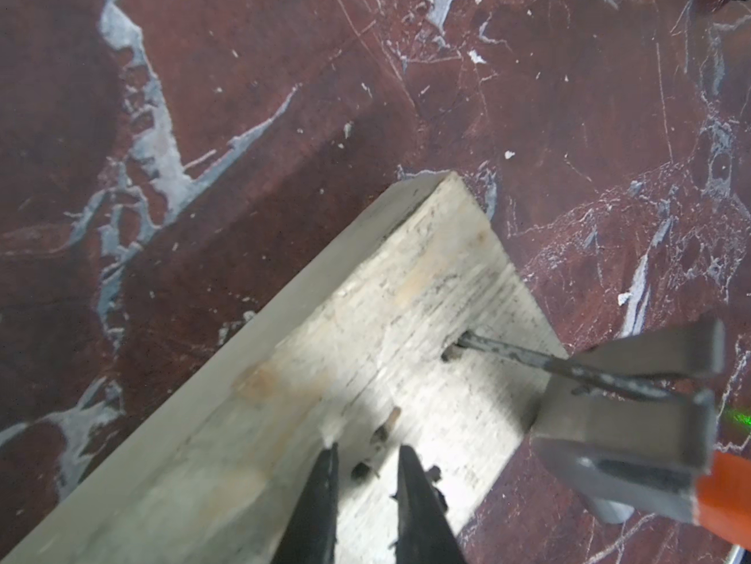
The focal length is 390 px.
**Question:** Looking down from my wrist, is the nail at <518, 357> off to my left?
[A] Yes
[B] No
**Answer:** [B]

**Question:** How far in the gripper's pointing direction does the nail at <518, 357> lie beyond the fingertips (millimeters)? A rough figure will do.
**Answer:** 23 millimeters

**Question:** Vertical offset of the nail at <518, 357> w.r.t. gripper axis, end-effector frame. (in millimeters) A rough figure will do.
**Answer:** 10 millimeters up

